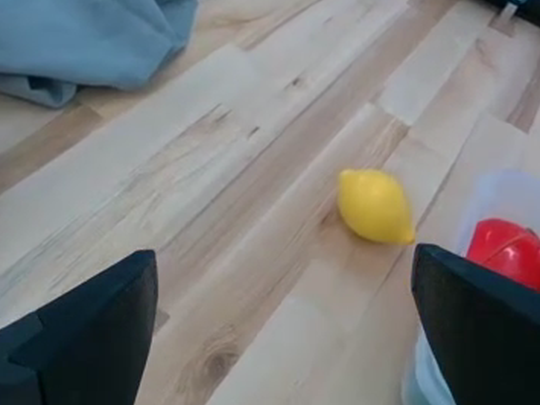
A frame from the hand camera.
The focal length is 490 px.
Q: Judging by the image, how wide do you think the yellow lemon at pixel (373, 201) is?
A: 4.4 cm
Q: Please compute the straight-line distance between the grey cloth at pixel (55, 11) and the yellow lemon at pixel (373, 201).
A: 25.5 cm
